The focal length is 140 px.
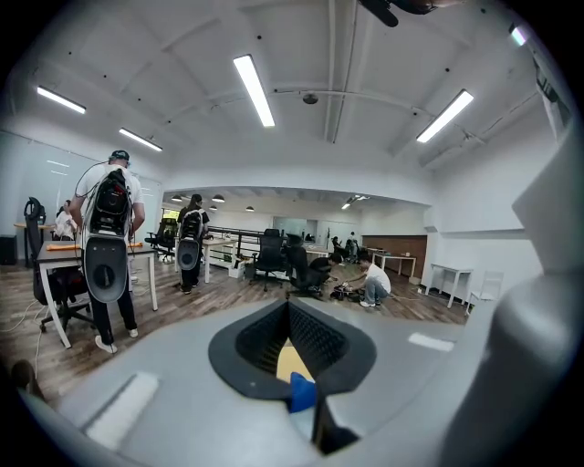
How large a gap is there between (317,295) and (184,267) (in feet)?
7.589

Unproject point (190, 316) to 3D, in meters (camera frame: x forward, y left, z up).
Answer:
(1.290, 1.190, -1.042)

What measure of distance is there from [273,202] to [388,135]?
4.260 meters

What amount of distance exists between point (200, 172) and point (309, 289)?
426.5cm

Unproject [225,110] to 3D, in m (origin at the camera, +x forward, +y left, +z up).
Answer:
(2.342, 1.415, 2.712)

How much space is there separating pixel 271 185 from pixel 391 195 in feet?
9.435

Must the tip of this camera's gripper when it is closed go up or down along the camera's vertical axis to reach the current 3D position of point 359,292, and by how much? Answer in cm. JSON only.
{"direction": "down", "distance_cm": 110.9}

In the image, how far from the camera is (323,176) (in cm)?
299.1

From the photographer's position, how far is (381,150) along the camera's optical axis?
278.8 centimetres

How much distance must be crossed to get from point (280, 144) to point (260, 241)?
96.52 inches

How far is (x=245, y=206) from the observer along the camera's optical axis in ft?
17.911

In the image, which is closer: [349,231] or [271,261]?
[271,261]

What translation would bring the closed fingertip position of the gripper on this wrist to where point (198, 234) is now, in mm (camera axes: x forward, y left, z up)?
(1946, 1514, -12)

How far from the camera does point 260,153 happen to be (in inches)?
126.31

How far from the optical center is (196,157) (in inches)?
138.70

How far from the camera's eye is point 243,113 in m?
2.457

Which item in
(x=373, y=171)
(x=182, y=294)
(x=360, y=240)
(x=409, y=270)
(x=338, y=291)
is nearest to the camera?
(x=182, y=294)

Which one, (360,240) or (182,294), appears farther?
(360,240)

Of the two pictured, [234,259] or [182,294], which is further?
[234,259]

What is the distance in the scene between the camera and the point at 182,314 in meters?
1.291

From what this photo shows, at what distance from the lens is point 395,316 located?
5.399ft

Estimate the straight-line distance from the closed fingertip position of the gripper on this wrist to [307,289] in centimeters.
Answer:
245.6

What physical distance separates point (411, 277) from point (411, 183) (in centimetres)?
285.1

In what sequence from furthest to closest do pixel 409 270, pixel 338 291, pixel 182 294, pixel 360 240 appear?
pixel 360 240 > pixel 409 270 > pixel 338 291 > pixel 182 294

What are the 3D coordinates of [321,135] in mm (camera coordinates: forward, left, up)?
(2933, -806, 2352)

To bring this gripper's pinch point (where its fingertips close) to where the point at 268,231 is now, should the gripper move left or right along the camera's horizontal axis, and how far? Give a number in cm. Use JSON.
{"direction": "left", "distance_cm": 45.1}

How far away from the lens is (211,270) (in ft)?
9.979
